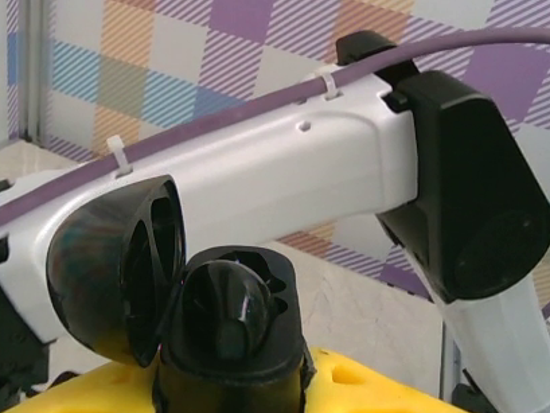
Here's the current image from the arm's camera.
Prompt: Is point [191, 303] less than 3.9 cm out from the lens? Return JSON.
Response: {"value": false}

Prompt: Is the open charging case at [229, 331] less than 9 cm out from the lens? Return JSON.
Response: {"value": true}

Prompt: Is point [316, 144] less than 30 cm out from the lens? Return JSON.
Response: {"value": true}

